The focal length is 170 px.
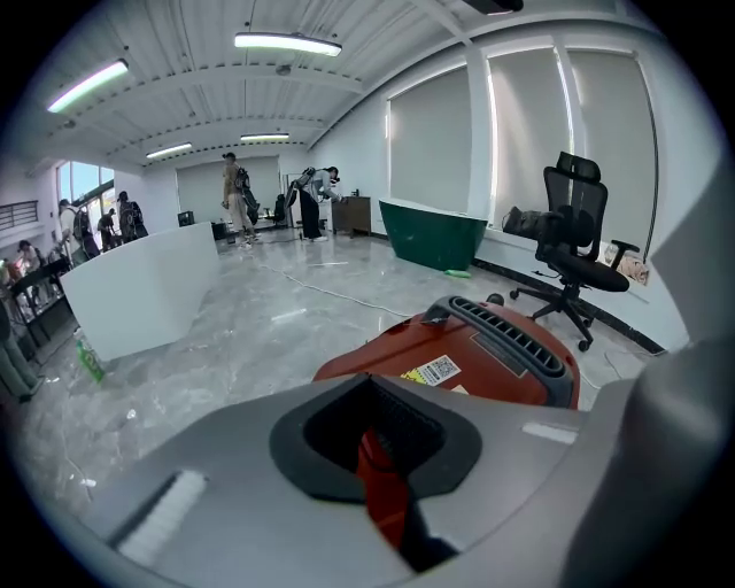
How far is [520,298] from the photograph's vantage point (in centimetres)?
111.1

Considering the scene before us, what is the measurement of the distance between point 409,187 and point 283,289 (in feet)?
8.13

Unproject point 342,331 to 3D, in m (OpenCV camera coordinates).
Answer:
(-0.113, 0.202, 0.822)

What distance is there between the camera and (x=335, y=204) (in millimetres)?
3225

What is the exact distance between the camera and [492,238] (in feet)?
5.00

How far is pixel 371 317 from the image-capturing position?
3.027 feet

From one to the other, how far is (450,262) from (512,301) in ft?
2.19

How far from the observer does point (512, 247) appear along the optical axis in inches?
54.17

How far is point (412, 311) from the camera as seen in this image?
3.199 feet

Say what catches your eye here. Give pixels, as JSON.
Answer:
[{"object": "black office chair", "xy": [579, 247]}]

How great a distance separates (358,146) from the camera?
2.96 m

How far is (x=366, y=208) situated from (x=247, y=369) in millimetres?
3246

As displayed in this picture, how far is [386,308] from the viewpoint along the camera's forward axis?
1.01m

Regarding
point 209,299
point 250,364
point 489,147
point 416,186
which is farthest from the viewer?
point 416,186

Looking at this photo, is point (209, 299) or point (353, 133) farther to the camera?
point (353, 133)

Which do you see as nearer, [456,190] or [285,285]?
[285,285]

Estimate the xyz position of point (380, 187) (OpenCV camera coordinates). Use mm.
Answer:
(273, -1891, 2913)

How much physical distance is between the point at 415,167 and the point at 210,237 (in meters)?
2.90
